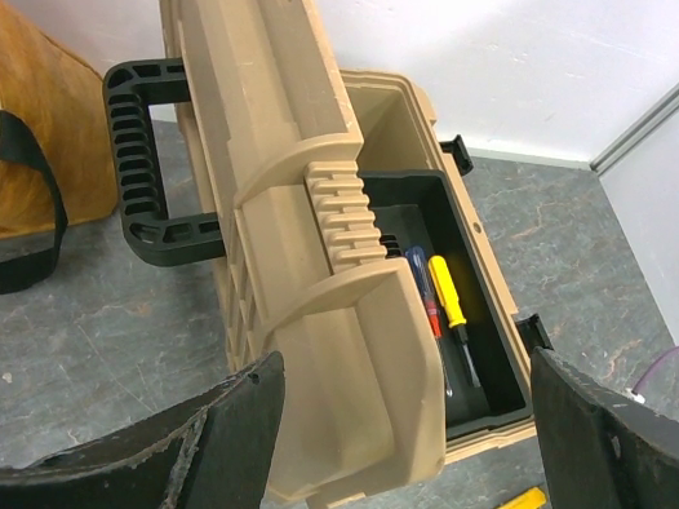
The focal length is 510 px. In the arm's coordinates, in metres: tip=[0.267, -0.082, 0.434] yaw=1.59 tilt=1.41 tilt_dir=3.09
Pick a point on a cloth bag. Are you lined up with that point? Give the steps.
Cloth bag: pixel (53, 178)
Where the gripper would land if it went straight down: (370, 394)
Error right in the picture ≈ -0.185 m
Error up in the picture ≈ 0.209 m
Picture right, in the arm's axes = (cos(yaw), sin(yaw)) = (cos(1.59), sin(1.59)) = (-0.019, 1.000)
Picture up, in the arm's axes = (-sin(yaw), cos(yaw)) = (-1.000, -0.019)
Move = error right × picture right + error up × picture up = -0.185 × (-0.019, 1.000) + 0.209 × (-1.000, -0.019) = (-0.205, -0.189) m
New position = tip + move = (0.267, -0.082) + (-0.205, -0.189) = (0.062, -0.271) m
Distance to move = √((-0.205)² + (-0.189)²) = 0.279 m
Lined up (within 0.02 m)? 0.279 ≥ 0.02, so no
